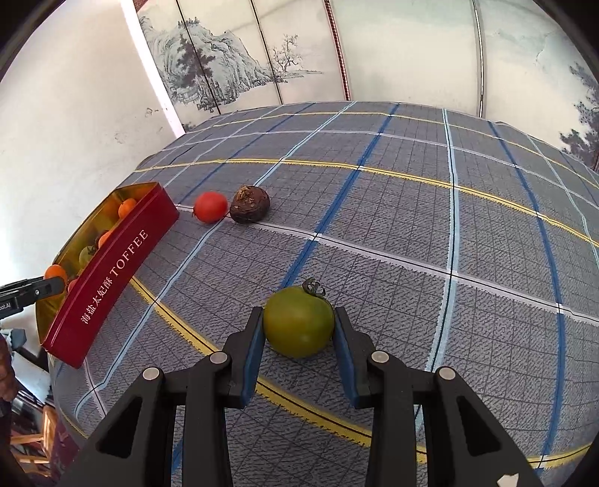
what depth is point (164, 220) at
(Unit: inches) 9.2 in
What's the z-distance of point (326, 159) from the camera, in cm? 25.8 cm
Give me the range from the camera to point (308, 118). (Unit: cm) 39.2 cm
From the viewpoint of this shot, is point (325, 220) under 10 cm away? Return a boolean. false
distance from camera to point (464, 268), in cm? 12.8 cm
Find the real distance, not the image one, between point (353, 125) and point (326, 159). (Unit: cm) 12.9 cm
